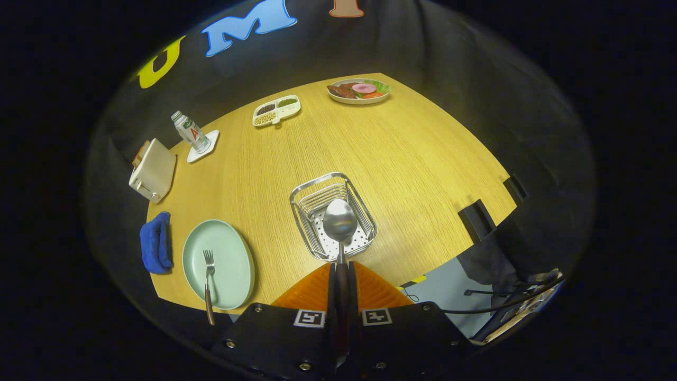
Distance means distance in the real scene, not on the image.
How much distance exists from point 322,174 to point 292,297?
10.80 inches

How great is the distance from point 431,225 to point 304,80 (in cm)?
76.4

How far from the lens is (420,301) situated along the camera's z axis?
715mm

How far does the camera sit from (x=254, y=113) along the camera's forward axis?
48.8cm

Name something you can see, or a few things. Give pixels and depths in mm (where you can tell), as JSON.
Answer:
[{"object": "fork", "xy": [208, 280]}, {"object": "green plate", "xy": [227, 254], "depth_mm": 243}, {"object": "spoon", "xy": [340, 221]}, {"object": "wire cutlery holder", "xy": [305, 216]}, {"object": "table", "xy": [412, 159], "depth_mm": 332}]

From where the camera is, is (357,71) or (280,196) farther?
(357,71)

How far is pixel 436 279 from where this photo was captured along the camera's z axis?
791 millimetres

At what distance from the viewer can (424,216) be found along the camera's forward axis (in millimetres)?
264

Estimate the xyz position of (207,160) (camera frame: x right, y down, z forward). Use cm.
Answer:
(-44.0, -12.1, 40.7)

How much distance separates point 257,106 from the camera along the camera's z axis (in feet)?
1.805

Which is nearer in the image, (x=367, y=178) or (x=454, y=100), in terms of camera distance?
(x=367, y=178)

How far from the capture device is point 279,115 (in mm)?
455

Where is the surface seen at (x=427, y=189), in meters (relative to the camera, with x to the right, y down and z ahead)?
(0.157, -0.007, 0.291)

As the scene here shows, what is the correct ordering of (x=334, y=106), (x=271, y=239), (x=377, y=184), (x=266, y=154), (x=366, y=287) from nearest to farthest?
(x=366, y=287) → (x=271, y=239) → (x=377, y=184) → (x=266, y=154) → (x=334, y=106)

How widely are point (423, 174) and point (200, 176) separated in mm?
591

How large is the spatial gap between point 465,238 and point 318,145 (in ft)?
1.236

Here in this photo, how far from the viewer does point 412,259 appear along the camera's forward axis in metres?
0.229

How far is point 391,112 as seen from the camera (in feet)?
1.407
